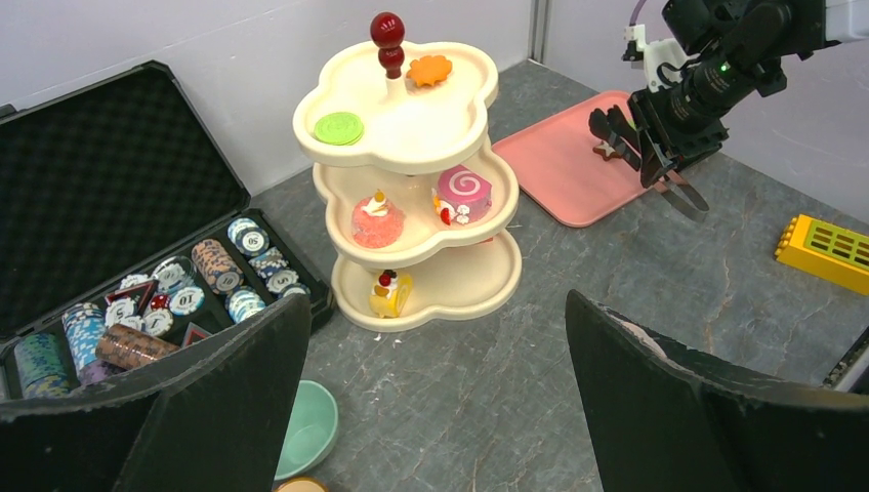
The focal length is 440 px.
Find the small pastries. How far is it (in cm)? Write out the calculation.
Location: (462, 196)
Opposite edges: (432, 195), (490, 195)
Size in pixels = 490 - 432 = 58 px
True size ~ 6.0 cm
Depth = focal length * true size / size in pixels = 440 * 6.0 / 58 = 45.5 cm
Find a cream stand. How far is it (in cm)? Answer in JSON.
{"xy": [410, 196], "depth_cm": 48.5}
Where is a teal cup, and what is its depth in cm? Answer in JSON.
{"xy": [308, 425], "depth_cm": 46.5}
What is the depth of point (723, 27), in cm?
41.7
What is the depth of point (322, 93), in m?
0.43
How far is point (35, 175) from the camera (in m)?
0.50
